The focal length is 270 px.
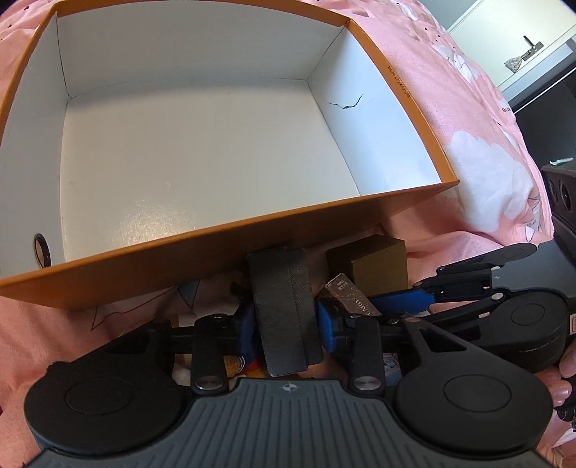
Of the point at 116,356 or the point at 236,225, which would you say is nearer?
the point at 116,356

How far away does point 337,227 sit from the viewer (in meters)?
0.175

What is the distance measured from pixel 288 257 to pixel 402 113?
173 millimetres

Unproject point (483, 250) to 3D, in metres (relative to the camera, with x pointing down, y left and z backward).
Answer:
(0.010, -0.207, -0.232)

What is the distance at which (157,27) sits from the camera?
0.152m

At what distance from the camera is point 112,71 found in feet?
0.573

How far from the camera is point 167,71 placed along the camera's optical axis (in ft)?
0.700

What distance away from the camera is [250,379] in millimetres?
62

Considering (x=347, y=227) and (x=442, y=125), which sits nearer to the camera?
(x=347, y=227)

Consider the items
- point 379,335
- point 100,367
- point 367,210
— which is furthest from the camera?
point 367,210

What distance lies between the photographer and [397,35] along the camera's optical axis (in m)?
0.273

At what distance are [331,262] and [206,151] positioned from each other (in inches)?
5.84

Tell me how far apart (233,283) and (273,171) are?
11.2 cm

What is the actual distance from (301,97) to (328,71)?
0.150ft

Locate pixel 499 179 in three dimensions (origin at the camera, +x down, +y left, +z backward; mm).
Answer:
(-69, -234, -226)

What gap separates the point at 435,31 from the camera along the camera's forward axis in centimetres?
68.3

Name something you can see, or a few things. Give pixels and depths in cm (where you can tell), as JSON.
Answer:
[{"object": "black case", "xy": [283, 313], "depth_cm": 13.9}, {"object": "empty orange box", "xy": [230, 238]}]

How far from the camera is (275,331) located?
5.36 inches
